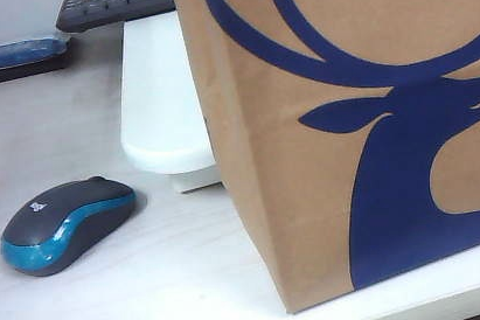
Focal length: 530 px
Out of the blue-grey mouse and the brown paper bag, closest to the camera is the brown paper bag.
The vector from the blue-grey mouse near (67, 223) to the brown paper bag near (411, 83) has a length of 0.240 m.
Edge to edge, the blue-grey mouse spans 0.050 m.
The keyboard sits 0.614 m from the camera.
